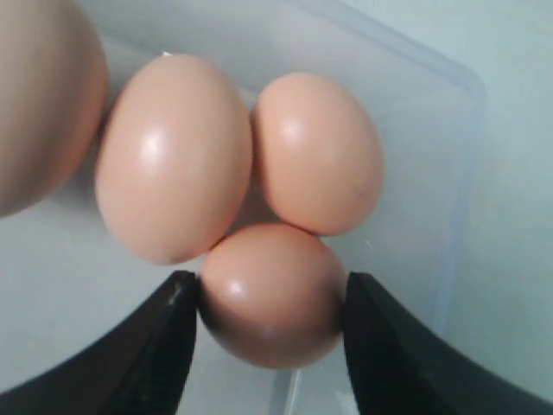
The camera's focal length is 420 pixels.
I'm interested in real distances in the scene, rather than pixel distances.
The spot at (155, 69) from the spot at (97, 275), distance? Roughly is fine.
Estimated: 6 cm.
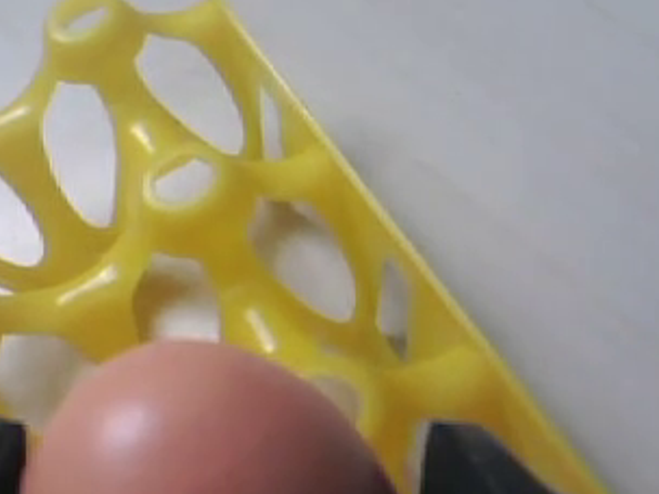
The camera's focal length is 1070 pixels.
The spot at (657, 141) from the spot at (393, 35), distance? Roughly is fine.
Estimated: 6 cm.
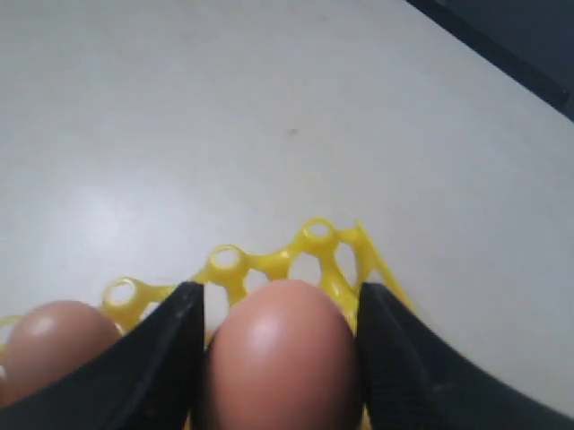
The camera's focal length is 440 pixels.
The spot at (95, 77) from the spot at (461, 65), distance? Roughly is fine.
Estimated: 31 cm.
